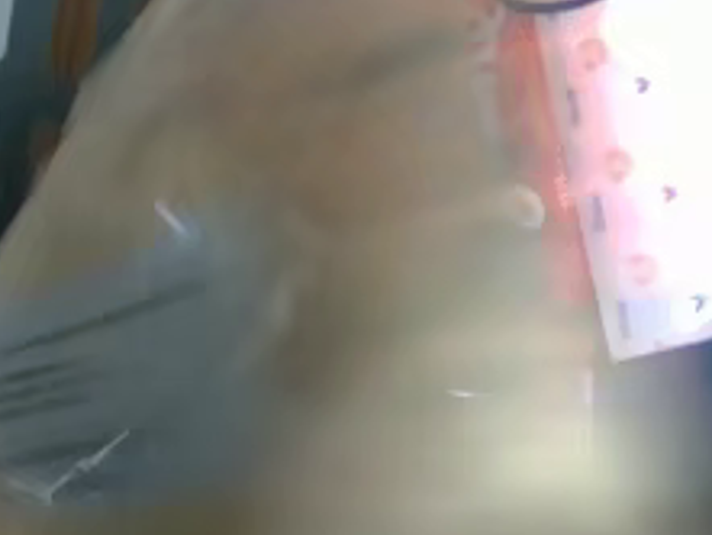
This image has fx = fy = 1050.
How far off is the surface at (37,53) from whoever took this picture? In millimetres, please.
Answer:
About 226 mm.
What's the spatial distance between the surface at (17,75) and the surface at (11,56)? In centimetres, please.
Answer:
About 0.4 cm.
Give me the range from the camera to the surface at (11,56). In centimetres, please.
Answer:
About 22.1 cm.
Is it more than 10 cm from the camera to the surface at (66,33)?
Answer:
Yep.
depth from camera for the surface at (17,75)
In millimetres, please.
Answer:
About 223 mm.
